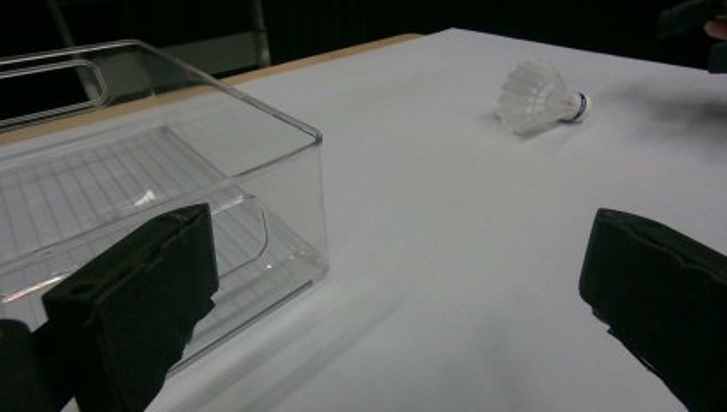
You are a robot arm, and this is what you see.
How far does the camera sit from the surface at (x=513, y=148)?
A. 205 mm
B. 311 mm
B. 311 mm
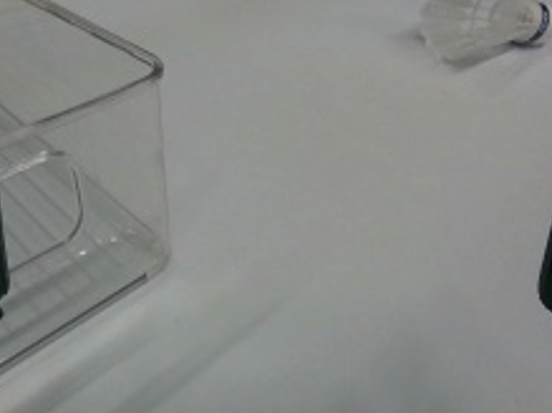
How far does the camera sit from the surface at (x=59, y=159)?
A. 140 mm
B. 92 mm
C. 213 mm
A. 140 mm
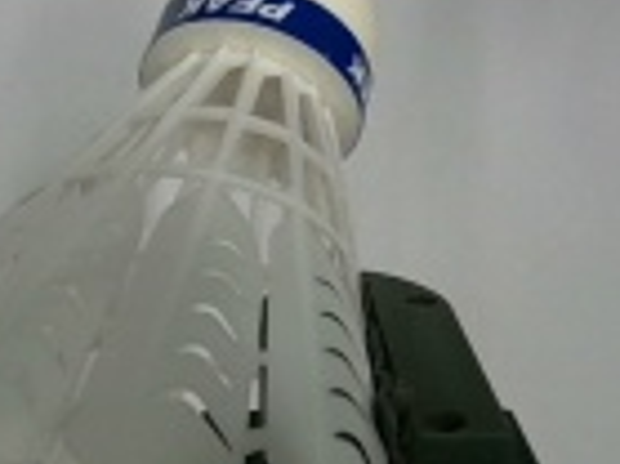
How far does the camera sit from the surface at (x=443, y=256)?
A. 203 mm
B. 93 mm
A. 203 mm
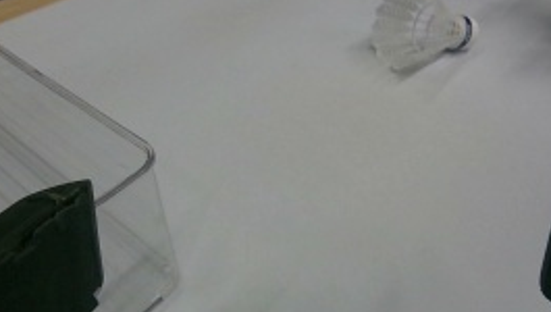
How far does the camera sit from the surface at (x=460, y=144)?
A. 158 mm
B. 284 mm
B. 284 mm
